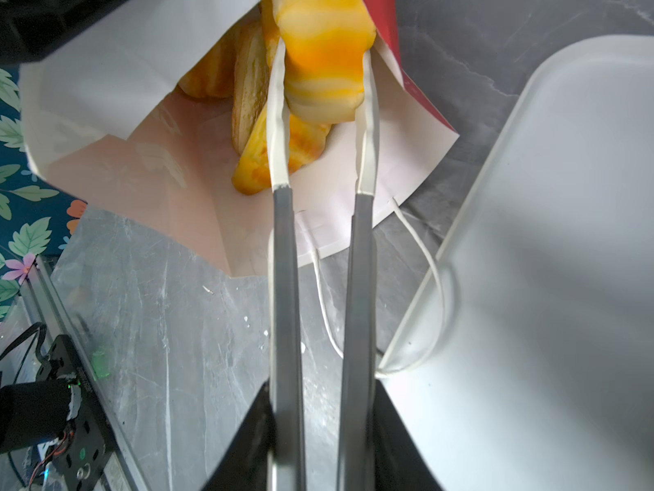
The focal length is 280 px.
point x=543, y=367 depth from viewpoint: 6.3 inches
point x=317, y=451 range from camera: 8.1 inches
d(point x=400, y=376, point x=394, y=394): 0.5 inches
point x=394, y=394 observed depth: 7.5 inches
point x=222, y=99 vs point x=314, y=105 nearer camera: point x=314, y=105
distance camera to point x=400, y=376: 7.5 inches
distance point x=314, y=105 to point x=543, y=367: 7.3 inches
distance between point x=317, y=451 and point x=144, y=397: 8.4 inches
